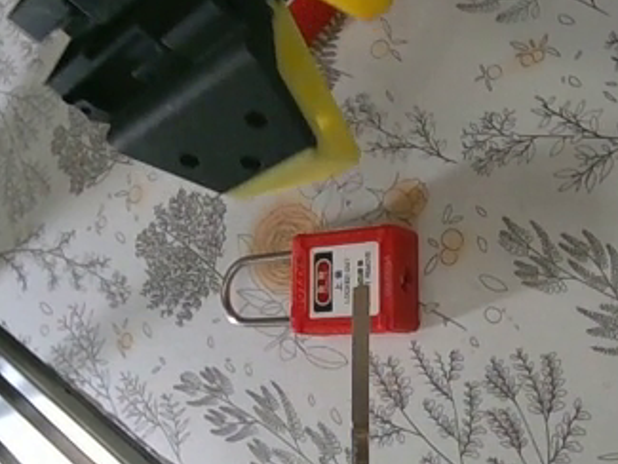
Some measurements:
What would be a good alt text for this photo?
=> A red padlock with a metal shackle lies on a botanical-print surface below a black and yellow gripper part.
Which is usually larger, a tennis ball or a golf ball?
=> A tennis ball
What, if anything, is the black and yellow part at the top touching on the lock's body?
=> It isn't touching the lock's body, as there is a visible gap between them.
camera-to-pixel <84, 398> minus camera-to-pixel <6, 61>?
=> -8.4 cm
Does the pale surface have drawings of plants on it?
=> Yes, it does
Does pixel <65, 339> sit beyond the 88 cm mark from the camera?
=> No
